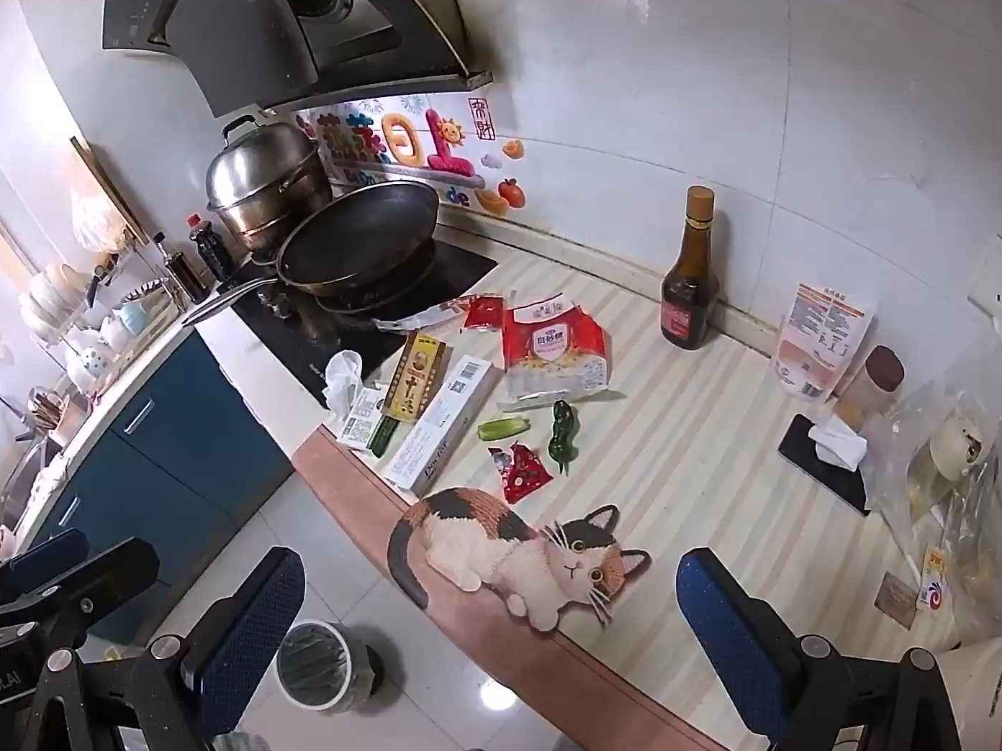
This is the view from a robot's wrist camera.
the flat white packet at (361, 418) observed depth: 630 mm
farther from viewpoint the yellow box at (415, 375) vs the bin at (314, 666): the bin
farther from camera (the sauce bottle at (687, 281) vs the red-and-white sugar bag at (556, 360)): the red-and-white sugar bag
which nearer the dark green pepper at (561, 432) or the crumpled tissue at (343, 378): the dark green pepper
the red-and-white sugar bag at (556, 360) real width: 163 mm
